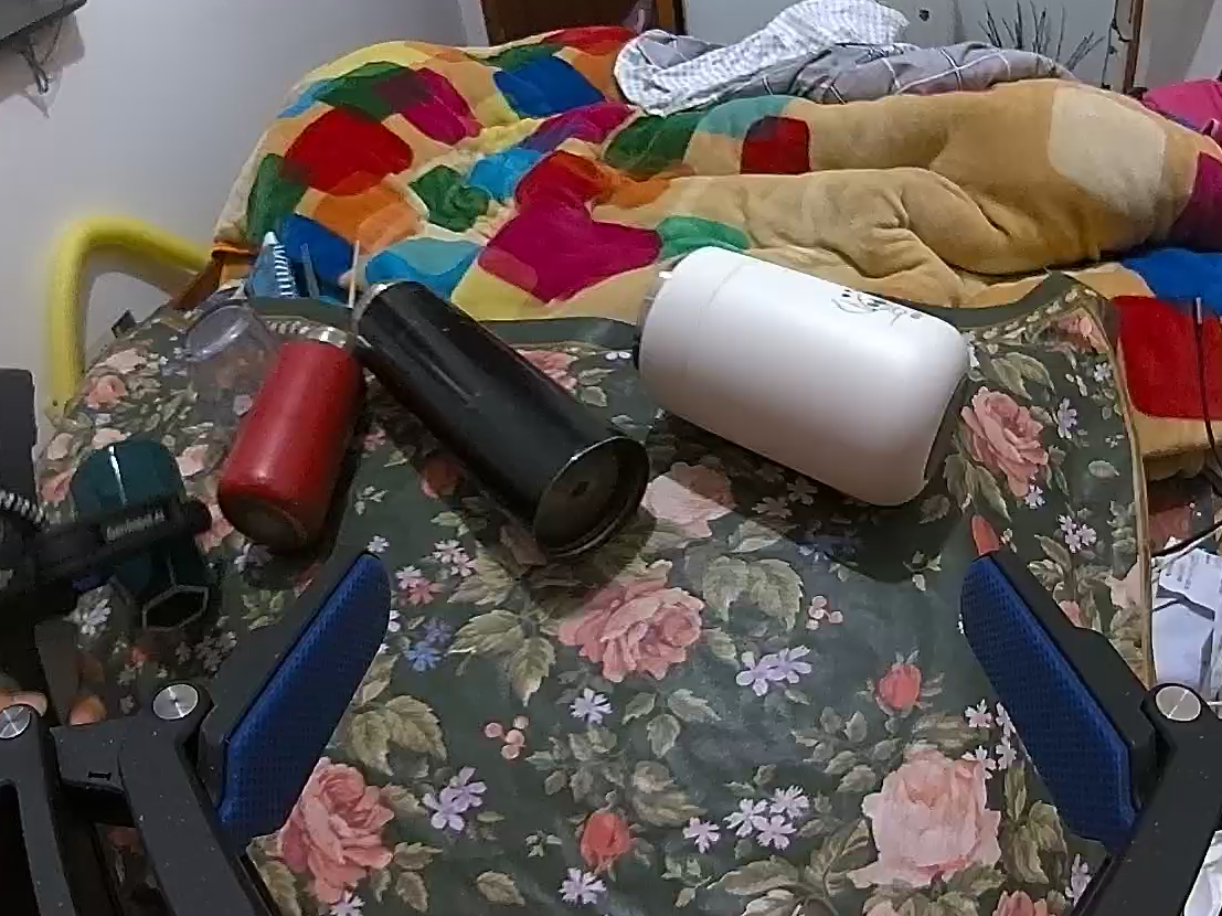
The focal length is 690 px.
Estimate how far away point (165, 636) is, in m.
0.280
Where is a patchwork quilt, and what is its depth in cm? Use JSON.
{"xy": [647, 190], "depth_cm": 72.5}
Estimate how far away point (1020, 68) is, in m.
0.678
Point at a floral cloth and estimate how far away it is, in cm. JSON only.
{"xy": [669, 764], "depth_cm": 22.5}
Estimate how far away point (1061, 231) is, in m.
0.543
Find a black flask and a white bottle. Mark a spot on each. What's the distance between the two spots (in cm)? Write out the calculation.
Black flask: pixel (503, 411), depth: about 28.7 cm
White bottle: pixel (801, 372), depth: about 26.9 cm
Difference in the image plane: about 12.5 cm
Depth difference = 28.7 - 26.9 = 1.8 cm
Straight-line distance = sqrt(difference in the image plane^2 + depth difference^2) = sqrt(12.5^2 + 1.8^2) = 12.6 cm
